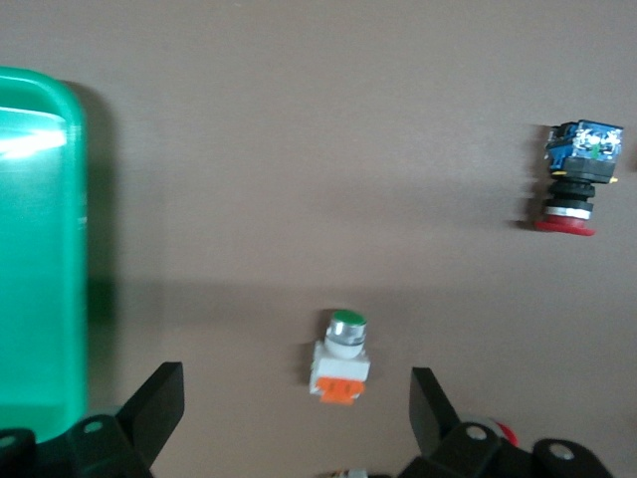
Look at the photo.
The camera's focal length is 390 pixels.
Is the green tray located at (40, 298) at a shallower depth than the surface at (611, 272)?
Yes
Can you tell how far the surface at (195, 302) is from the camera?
0.283 m
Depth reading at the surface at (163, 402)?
0.132 m
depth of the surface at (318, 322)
0.297 m
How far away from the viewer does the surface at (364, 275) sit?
0.292 m
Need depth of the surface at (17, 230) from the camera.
0.258 m
